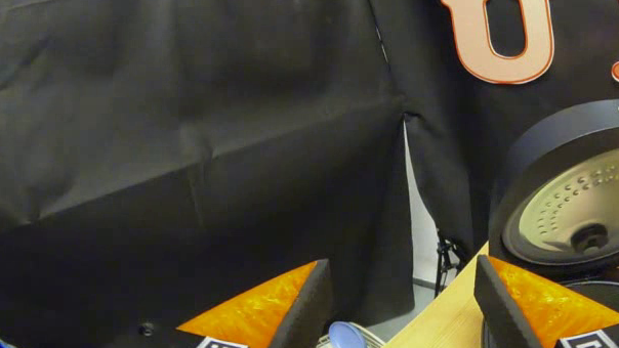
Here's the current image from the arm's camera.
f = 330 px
The distance between the lens and the spot at (x=277, y=94) is 28.5 inches.
The distance between the lens and the spot at (x=237, y=64) is 25.3 inches.
The distance between the lens and the rice cooker at (x=603, y=194) is 8.3 inches.
The distance between the lens and the spot at (x=465, y=164) is 40.0 inches.
The distance between the lens and the spot at (x=470, y=307) is 19.8 inches.
The distance between the lens and the spot at (x=420, y=300) is 60.4 inches.
In the real scene, the spot at (x=337, y=10) and the rice cooker at (x=603, y=194) are separated by 34.1 inches, point to point.
The spot at (x=406, y=88) and the spot at (x=237, y=64) are 23.4 inches apart.
